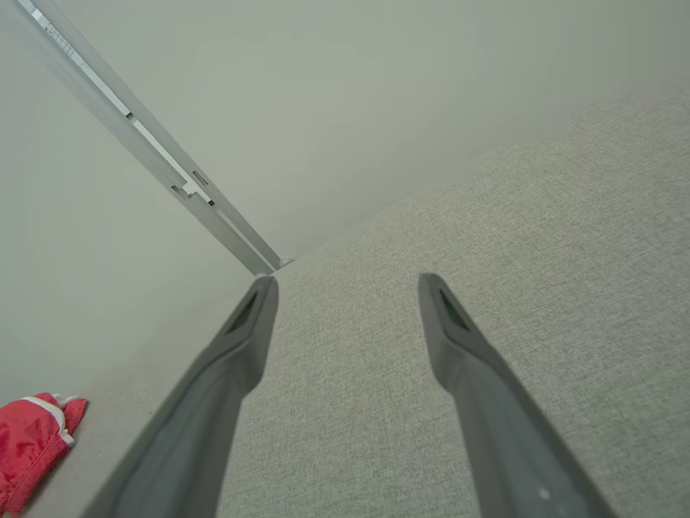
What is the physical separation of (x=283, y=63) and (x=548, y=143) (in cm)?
44.9

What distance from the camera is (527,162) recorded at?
348 mm

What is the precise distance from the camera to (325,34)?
22.77 inches

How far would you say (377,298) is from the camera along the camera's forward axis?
30.7 cm

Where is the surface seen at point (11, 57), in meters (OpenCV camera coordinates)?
(-0.574, -0.348, 0.562)

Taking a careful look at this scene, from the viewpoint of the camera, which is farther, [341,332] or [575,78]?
[575,78]

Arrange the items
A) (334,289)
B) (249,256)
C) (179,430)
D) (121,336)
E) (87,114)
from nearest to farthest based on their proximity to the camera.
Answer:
1. (179,430)
2. (334,289)
3. (87,114)
4. (249,256)
5. (121,336)

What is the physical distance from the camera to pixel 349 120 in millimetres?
654

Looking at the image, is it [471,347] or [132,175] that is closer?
[471,347]

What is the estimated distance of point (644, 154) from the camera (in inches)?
10.72

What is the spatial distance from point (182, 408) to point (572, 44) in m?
0.79

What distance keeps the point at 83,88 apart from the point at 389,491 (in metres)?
0.77

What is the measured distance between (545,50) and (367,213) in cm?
42.6

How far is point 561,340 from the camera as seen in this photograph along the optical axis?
202 millimetres

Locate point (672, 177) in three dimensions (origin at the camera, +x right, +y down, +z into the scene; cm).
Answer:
(22.6, -5.6, 24.3)

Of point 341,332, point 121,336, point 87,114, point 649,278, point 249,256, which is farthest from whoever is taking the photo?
point 121,336

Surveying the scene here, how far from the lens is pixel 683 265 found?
195mm

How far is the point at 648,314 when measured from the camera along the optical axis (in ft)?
0.61

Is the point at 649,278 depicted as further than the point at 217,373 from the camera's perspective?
Yes

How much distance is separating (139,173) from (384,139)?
486mm

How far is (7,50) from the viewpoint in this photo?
0.56 meters

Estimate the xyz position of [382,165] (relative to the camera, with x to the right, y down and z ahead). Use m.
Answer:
(0.074, -0.186, 0.704)

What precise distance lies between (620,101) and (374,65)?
385 mm
